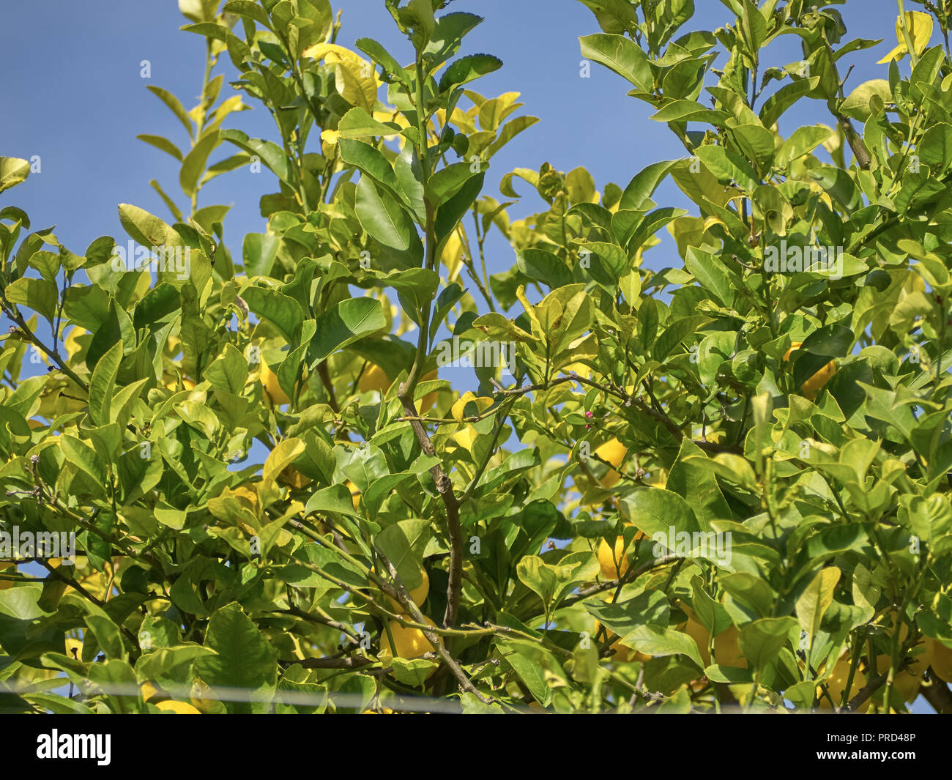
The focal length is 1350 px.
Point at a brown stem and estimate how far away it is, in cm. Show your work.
Position in the image: (450, 509)
Edge pixels: (406, 384), (455, 623)
Apparent span = sqrt((455 - 406)^2 + (623 - 384)^2) = 244 px
Real span ≈ 24.2 cm
Depth = focal length * real span / apparent span = 1350 * 24.2 / 244 = 133.9 cm
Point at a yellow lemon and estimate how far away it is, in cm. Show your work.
Position in the image: (816, 377)
Edge pixels: (792, 343), (822, 387)
Apparent span = sqrt((822 - 792)^2 + (387 - 343)^2) = 53 px
Real span ≈ 6.2 cm
Depth = focal length * real span / apparent span = 1350 * 6.2 / 53 = 157.9 cm
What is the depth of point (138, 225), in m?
1.664
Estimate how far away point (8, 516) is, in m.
1.466
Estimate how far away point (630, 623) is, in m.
1.271
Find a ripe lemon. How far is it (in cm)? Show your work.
Position in the image: (405, 642)
Edge pixels: (380, 647), (435, 627)
Apparent span = sqrt((435 - 380)^2 + (647 - 627)^2) = 59 px
Real span ≈ 6.4 cm
Depth = focal length * real span / apparent span = 1350 * 6.4 / 59 = 146.4 cm
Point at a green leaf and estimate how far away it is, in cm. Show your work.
Position in the image: (238, 659)
Edge pixels: (219, 608), (259, 712)
Apparent span = sqrt((259 - 219)^2 + (712 - 608)^2) = 111 px
Real span ≈ 10.2 cm
Depth = focal length * real span / apparent span = 1350 * 10.2 / 111 = 124.1 cm
